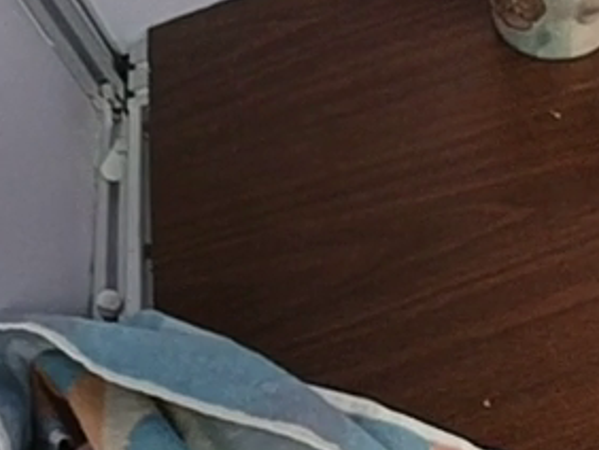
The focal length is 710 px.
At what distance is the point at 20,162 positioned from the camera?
386 millimetres

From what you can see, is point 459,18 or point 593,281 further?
point 459,18

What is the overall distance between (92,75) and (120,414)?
0.299 metres

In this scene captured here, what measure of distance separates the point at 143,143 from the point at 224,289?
133mm

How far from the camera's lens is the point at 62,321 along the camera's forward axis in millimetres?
308

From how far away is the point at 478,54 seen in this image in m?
0.402

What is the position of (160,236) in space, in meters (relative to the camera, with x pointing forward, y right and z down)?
(0.393, -0.077, 0.007)

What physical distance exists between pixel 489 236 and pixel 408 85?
112 mm

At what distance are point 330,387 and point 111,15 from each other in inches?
12.91

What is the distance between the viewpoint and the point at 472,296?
323mm

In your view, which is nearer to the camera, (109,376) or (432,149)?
(109,376)

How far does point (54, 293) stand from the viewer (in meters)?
0.391

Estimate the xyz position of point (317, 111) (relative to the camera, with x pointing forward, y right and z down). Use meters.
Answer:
(0.410, 0.010, -0.066)

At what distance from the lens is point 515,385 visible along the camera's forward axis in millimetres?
294

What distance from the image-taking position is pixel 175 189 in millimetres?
407

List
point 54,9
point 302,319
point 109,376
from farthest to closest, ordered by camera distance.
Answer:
point 54,9
point 302,319
point 109,376

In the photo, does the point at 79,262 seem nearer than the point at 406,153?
No

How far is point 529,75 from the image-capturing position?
15.07 inches

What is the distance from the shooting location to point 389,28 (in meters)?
0.433

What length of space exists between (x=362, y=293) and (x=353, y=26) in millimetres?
190

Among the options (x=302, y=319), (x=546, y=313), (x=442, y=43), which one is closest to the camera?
(x=546, y=313)

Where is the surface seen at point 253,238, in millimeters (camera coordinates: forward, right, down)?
(374, -24, 7)

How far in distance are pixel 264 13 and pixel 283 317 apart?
23.0 cm
